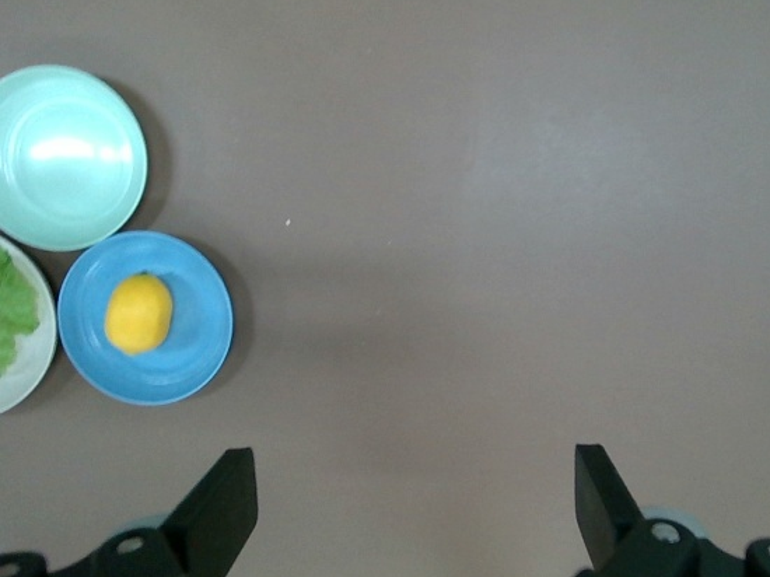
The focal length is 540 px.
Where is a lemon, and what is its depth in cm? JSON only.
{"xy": [140, 314], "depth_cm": 56.6}
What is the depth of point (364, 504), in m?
0.650
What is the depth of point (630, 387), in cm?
63.1
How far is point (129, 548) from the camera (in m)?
0.102
